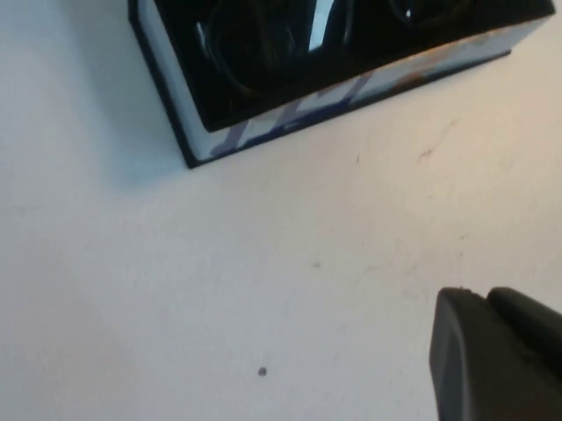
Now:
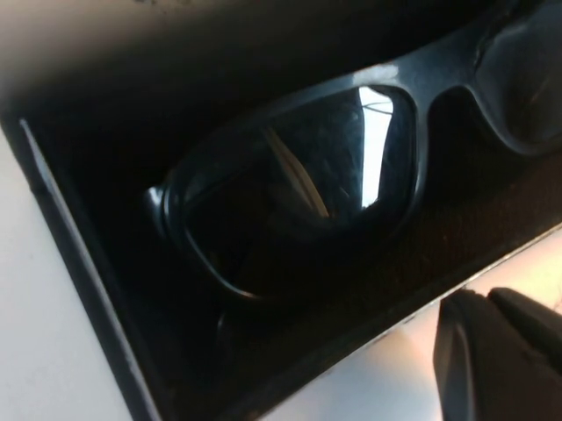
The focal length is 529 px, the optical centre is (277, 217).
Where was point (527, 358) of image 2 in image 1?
on the gripper
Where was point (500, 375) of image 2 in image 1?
on the gripper
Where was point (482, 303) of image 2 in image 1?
on the gripper
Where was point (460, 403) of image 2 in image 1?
on the gripper
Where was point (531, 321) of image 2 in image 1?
on the gripper
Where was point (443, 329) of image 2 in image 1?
on the gripper
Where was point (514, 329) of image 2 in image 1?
on the gripper
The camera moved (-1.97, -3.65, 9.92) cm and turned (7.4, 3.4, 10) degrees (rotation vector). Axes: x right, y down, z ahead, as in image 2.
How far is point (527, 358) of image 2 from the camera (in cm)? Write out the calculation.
In image 1: it moves with the camera, so can't triangulate
Depth by eye ≈ 8.3 cm
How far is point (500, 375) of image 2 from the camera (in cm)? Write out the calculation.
In image 1: it moves with the camera, so can't triangulate
Depth by eye ≈ 7.8 cm
